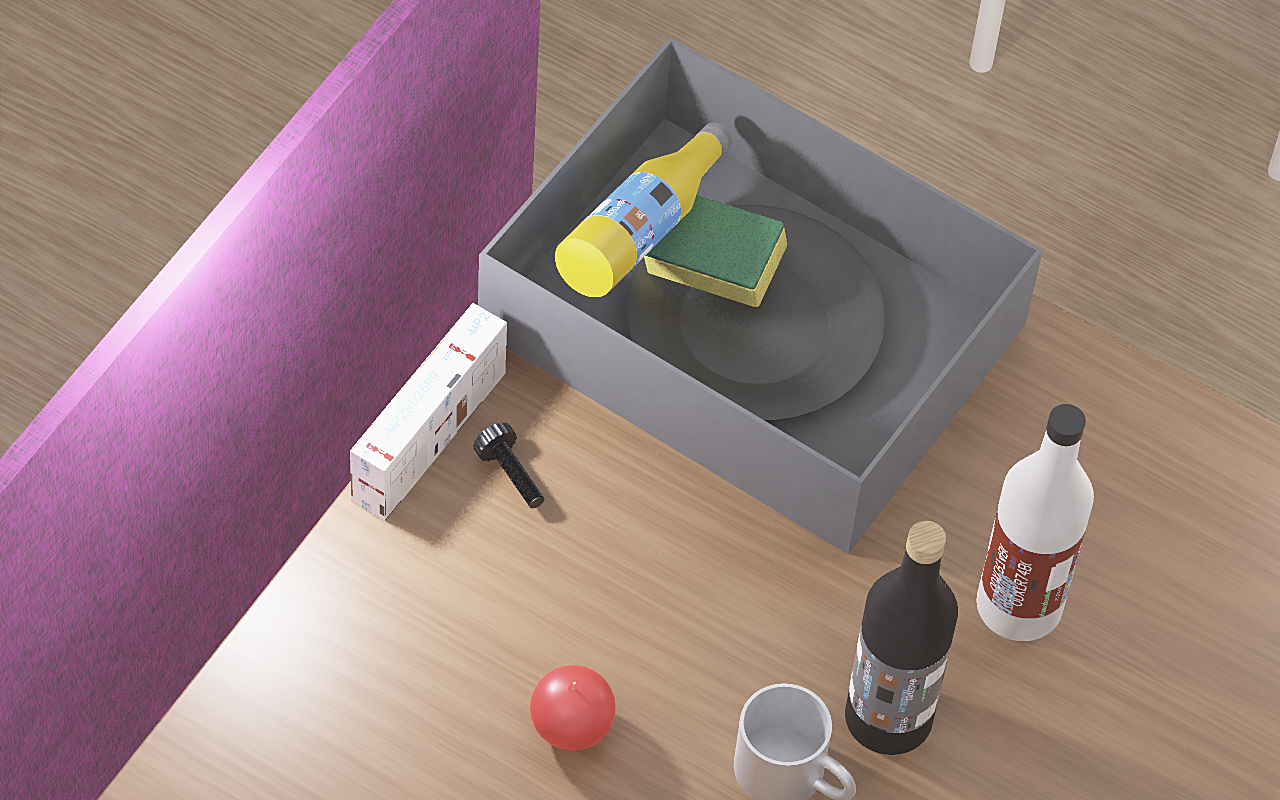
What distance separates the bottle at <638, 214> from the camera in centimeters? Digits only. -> 353
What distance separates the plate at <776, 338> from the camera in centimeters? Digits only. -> 362
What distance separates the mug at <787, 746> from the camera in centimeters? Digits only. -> 340
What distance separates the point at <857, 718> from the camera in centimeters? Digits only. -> 339
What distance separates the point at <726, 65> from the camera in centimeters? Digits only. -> 481
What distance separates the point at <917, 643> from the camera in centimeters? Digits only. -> 325
